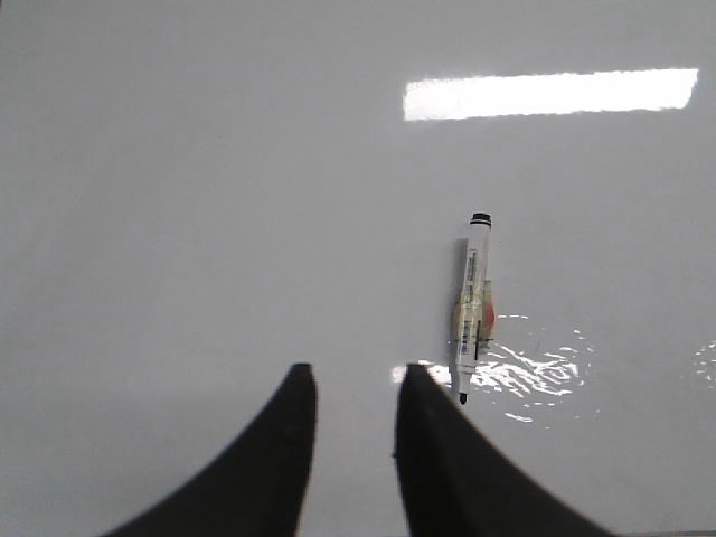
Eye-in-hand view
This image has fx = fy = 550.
Query: Camera-to-spot at pixel [492, 106] range?
A. 12.1 centimeters B. 90.5 centimeters C. 23.7 centimeters D. 46.3 centimeters
Result: D
Query: Can you tell how far the spot at pixel [482, 203] is from the camera?
A. 44.3 centimeters B. 24.1 centimeters
Result: A
Query: What is the depth value of the spot at pixel [540, 67]?
A. 47.1 centimeters B. 85.1 centimeters C. 277.5 centimeters D. 153.7 centimeters
Result: A
Query: Give me the range from the camera to the spot at pixel [556, 407].
A. 40.4 centimeters B. 7.7 centimeters C. 23.3 centimeters D. 13.4 centimeters
Result: A
